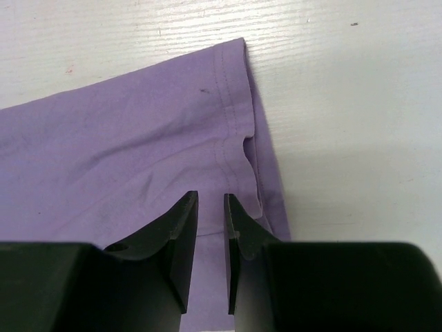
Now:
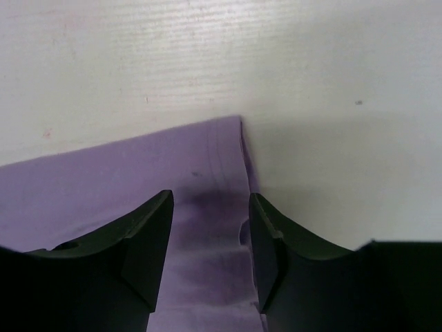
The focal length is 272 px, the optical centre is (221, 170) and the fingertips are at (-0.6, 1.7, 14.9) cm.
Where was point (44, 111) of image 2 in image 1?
[67, 49]
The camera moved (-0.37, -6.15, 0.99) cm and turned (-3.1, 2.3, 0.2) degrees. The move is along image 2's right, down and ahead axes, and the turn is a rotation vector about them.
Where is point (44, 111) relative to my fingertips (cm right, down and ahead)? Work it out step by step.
Same point in image 1: (67, 49)
Lens distortion: small
Corrected for the turn = (67, 49) rotated by (3.1, -2.3, -0.2) degrees = (47, 28)
Parallax in y = 28 − 111 = -83 px
Pixels from centre = 28 − 170 = -142 px
Depth = (focal length × move down − pixels from centre × move ahead) ÷ parallax = (272 × (-6.15) − (-142) × 0.99) ÷ (-83) = (-1672.8 − (-140.58)) ÷ (-83) = -1532.22 ÷ (-83) = 18.5 cm
Right of the camera ≈ -12.3 cm
Down from the camera ≈ -4.1 cm
Offset = (right, down, depth) − fingertips = (-12.3, -4.1, 18.5) − (-0.6, 1.7, 14.9) = (-11.7, -5.8, 3.6) cm
Between the fingers? no
